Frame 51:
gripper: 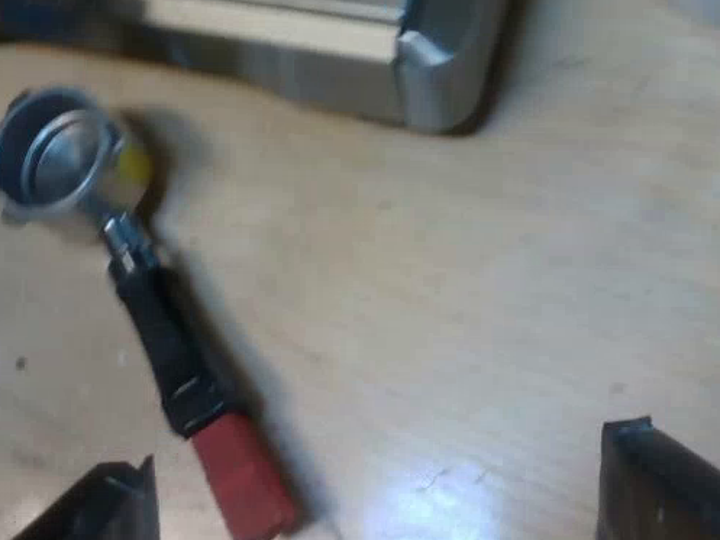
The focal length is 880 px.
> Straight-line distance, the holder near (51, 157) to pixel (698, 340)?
About 10.7 inches
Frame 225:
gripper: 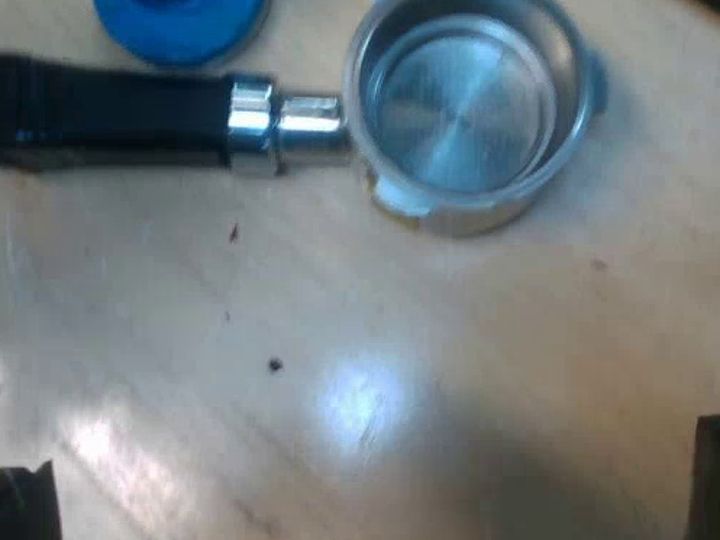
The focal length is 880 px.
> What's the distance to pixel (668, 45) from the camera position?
About 9.9 inches
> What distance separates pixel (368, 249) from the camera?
About 9.9 inches
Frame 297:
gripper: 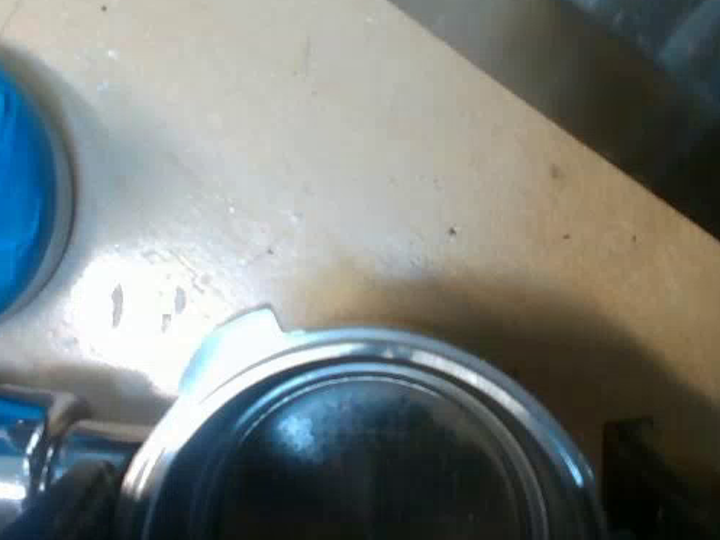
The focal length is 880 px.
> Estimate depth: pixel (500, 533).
About 5.0 inches
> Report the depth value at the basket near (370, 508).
About 5.1 inches
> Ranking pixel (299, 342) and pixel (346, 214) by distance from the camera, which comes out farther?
Pixel (346, 214)
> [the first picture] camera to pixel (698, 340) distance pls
About 12.3 inches
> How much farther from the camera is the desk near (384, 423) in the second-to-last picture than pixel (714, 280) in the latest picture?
4.3 inches
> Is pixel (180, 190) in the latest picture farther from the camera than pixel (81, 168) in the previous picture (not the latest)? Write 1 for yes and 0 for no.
0
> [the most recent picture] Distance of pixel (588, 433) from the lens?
About 5.4 inches
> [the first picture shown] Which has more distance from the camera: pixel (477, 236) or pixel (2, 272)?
Pixel (2, 272)
